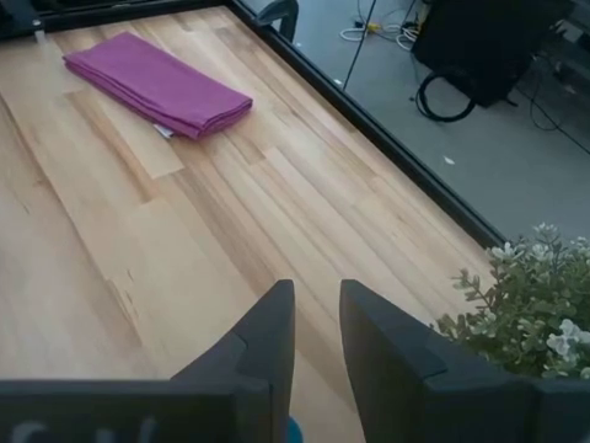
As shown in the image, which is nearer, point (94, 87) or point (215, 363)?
point (215, 363)

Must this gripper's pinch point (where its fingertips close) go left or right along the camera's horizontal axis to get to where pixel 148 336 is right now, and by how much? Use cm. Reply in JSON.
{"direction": "left", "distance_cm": 13.6}

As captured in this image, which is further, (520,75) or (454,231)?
(520,75)

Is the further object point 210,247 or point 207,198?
point 207,198

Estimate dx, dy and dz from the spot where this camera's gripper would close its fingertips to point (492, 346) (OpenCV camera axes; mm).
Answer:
(118, 61, 146)

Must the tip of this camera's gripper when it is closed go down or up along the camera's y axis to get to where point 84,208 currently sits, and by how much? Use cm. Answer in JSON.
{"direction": "up", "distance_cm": 3.2}

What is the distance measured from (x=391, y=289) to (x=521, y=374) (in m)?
0.196

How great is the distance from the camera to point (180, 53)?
1.929 ft

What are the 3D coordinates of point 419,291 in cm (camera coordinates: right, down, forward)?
(13.6, 7.6, 43.9)

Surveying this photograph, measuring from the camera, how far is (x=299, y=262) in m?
0.423

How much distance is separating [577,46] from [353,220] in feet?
8.317

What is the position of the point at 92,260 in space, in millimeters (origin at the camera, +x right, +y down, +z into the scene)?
(-192, 37, 371)

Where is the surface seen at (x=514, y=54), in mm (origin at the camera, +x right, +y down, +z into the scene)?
(1151, -874, 2103)

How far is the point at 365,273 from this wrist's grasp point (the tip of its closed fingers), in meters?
0.335

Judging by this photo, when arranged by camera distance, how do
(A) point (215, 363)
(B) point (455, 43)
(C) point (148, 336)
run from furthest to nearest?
(B) point (455, 43) > (C) point (148, 336) > (A) point (215, 363)

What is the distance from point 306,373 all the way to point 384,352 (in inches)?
11.97

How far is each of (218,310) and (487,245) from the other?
338 millimetres

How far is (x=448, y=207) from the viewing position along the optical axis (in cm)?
51.9

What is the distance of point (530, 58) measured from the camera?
215.5cm

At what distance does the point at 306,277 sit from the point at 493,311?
18.9cm

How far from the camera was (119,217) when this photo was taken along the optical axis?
0.404m

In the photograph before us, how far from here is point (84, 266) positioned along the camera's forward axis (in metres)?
0.365

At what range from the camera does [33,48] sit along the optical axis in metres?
0.521

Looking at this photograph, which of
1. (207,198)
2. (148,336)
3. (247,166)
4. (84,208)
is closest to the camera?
(148,336)

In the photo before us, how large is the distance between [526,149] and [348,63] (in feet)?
3.575

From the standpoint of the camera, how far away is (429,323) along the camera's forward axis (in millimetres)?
418

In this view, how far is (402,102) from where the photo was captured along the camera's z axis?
217.6 cm
